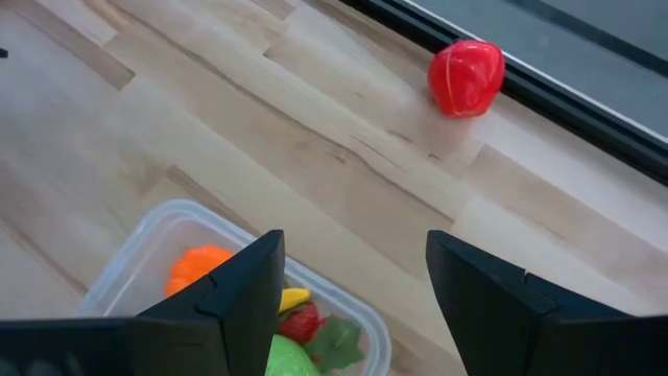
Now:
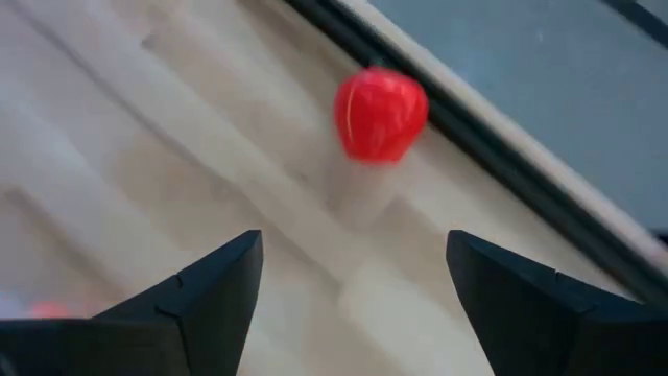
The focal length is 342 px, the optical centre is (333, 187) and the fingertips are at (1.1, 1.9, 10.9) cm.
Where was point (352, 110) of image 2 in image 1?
[450, 72]
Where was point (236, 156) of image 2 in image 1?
[348, 127]
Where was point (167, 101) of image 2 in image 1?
[287, 92]
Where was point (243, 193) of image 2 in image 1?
[358, 155]
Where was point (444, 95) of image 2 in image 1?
[514, 64]
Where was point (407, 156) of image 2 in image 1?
[488, 113]
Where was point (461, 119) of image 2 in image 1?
[529, 81]
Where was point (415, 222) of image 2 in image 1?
[504, 165]
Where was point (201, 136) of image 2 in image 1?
[318, 115]
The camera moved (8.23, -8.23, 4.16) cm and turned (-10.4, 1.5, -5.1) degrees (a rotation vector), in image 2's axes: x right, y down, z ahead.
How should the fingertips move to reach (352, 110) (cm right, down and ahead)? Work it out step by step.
In image 1: (450, 72)
Lens distortion: small
Without the rotation = (450, 72) rotated by (10.4, -1.5, 5.1) degrees = (462, 11)
Parallax in x = 462 - 352 = 110 px
Pixels from centre = 462 - 333 = 129 px
Depth = (focal length * move right - pixels from centre * move ahead) / parallax = (342 * 8.23 - 129 * 4.16) / 110 = (2814.66 - 536.64) / 110 = 2278.02 / 110 = 20.7 cm
Right of the camera = (x - centre x) * depth / focal length = (352 - 333) * 20.7 / 342 = 1.2 cm
Down from the camera = (y - centre y) * depth / focal length = (110 - 187) * 20.7 / 342 = -4.7 cm
From the fingertips = (right, down, depth) - fingertips = (1.2, -4.7, 20.7) - (1.1, 1.9, 10.9) = (0.1, -6.6, 9.8) cm
Would closing now pinch that exact spot? no
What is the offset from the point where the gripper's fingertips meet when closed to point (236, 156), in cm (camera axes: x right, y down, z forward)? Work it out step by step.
In image 1: (348, 127)
Lens distortion: small
Without the rotation = (348, 127) rotated by (10.4, -1.5, 5.1) degrees = (348, 62)
Parallax in x = 348 - 236 = 112 px
Pixels from centre = 348 - 333 = 15 px
Depth = (focal length * move right - pixels from centre * move ahead) / parallax = (342 * 8.23 - 15 * 4.16) / 112 = (2814.66 - 62.4) / 112 = 2752.26 / 112 = 24.6 cm
Right of the camera = (x - centre x) * depth / focal length = (236 - 333) * 24.6 / 342 = -7.0 cm
Down from the camera = (y - centre y) * depth / focal length = (156 - 187) * 24.6 / 342 = -2.2 cm
From the fingertips = (right, down, depth) - fingertips = (-7.0, -2.2, 24.6) - (1.1, 1.9, 10.9) = (-8.1, -4.1, 13.7) cm
Would closing now pinch that exact spot? no
